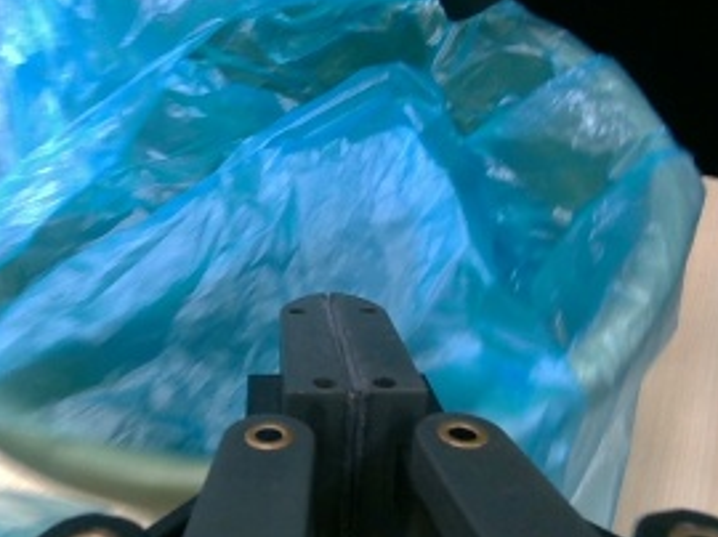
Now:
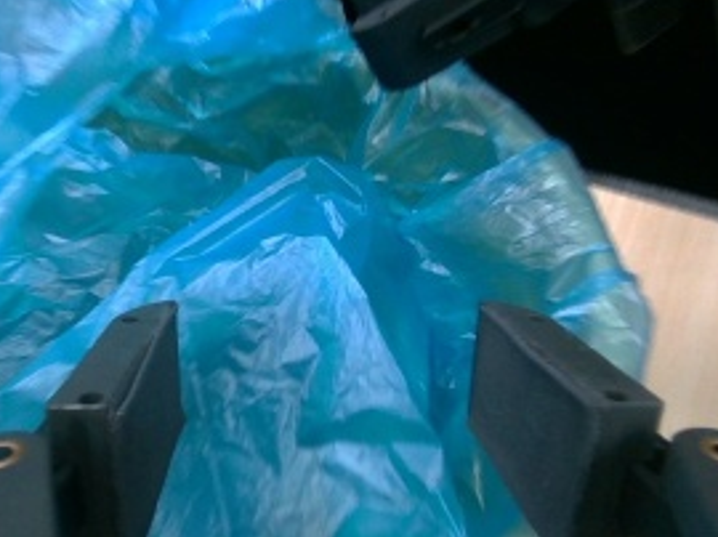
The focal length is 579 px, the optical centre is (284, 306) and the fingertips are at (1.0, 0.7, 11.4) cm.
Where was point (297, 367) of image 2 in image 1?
[389, 226]
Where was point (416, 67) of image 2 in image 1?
out of view
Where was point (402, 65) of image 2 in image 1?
out of view
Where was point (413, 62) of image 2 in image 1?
out of view
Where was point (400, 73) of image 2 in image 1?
out of view
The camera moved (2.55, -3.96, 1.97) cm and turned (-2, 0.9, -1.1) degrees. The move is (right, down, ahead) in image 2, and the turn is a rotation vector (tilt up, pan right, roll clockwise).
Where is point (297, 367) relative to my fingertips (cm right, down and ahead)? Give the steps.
Match in image 1: (389, 226)
Lens distortion: small
Without the rotation = (389, 226) rotated by (2, -0.9, 1.1) degrees = (382, 207)
Disparity in y = 207 - 367 = -160 px
Pixels from centre = 207 - 306 = -99 px
Depth = (focal length * move down - pixels from centre * move ahead) / disparity = (579 * (-3.96) - (-99) * 1.97) / (-160) = (-2292.84 - (-195.03)) / (-160) = -2097.81 / (-160) = 13.1 cm
Right of the camera = (x - centre x) * depth / focal length = (297 - 284) * 13.1 / 579 = 0.3 cm
Down from the camera = (y - centre y) * depth / focal length = (367 - 306) * 13.1 / 579 = 1.4 cm
From the fingertips = (right, down, depth) - fingertips = (0.3, 1.4, 13.1) - (1.0, 0.7, 11.4) = (-0.7, 0.7, 1.7) cm
Between the fingers? maybe
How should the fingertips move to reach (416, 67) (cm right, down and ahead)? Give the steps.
Match in image 1: out of view, so can't triangulate
Depth ≈ 16.2 cm
Right of the camera = (x - centre x) * depth / focal length = (416 - 284) * 16.2 / 579 = 3.7 cm
Down from the camera = (y - centre y) * depth / focal length = (67 - 306) * 16.2 / 579 = -6.7 cm
From the fingertips = (right, down, depth) - fingertips = (3.7, -6.7, 16.2) - (1.0, 0.7, 11.4) = (2.7, -7.4, 4.8) cm
Between the fingers? no
